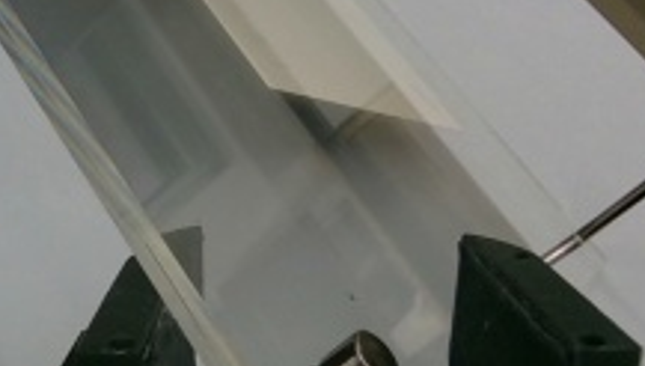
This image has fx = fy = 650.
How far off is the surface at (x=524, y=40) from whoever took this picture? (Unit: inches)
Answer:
Approximately 15.4 inches
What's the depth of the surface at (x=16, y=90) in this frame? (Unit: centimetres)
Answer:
Approximately 18.7 centimetres
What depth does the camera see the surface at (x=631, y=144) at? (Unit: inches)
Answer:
Approximately 14.7 inches
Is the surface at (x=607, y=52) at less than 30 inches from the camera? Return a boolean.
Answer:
True
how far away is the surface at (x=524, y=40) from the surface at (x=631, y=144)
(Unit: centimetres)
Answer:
Approximately 8.3 centimetres
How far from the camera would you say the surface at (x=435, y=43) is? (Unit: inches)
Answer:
Approximately 13.1 inches
